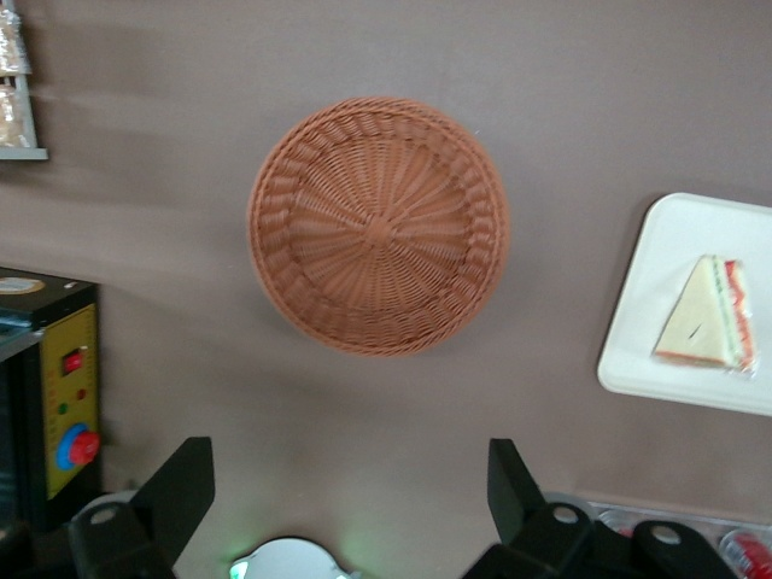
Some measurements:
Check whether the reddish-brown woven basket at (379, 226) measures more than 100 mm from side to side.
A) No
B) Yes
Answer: B) Yes
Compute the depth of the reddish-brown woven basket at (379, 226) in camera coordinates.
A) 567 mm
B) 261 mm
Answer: A) 567 mm
